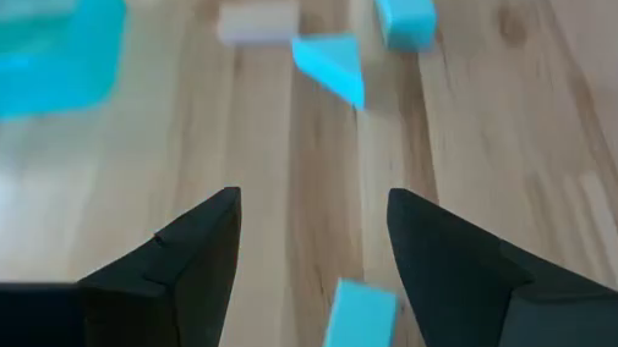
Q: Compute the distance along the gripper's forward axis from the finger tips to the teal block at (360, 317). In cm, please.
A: 6.4cm or so.
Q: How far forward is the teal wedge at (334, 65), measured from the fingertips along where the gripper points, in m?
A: Still 0.150m.
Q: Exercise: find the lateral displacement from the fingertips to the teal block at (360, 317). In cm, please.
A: 2.8cm right or so.
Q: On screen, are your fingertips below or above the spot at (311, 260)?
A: In the picture, the fingertips are above the spot at (311, 260).
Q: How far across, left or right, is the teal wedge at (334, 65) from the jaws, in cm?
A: Around 2.0cm right.
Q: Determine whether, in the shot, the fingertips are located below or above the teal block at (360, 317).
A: The fingertips appear above the teal block at (360, 317) in the shot.
